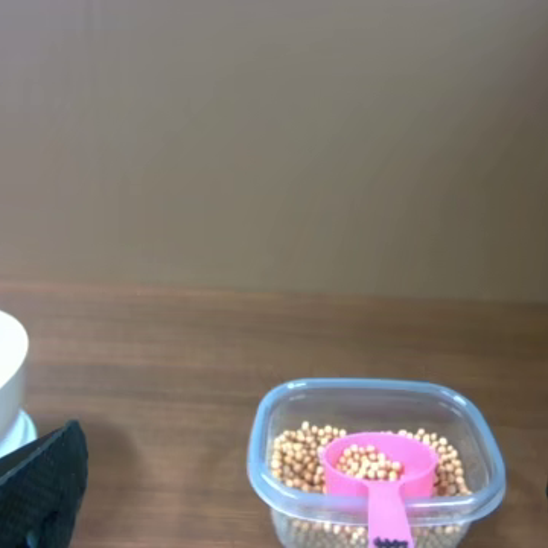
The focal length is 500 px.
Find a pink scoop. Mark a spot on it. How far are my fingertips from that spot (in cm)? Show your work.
Where the fingertips would meet: pixel (325, 454), depth ≈ 9.5 cm
Pink scoop: pixel (404, 449), depth ≈ 35.0 cm
Forward = object depth − fingertip depth = 35.0 − 9.5 = 25.5 cm
Right of the fingertips ≈ 5.5 cm
Down from the fingertips ≈ 9.0 cm
Straight-line distance = √(forward² + right² + down²) = √(25.5² + 5.5² + 9.0²) = 27.6 cm
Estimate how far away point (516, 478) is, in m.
0.39
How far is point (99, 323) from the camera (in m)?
0.56
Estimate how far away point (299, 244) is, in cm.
63.7
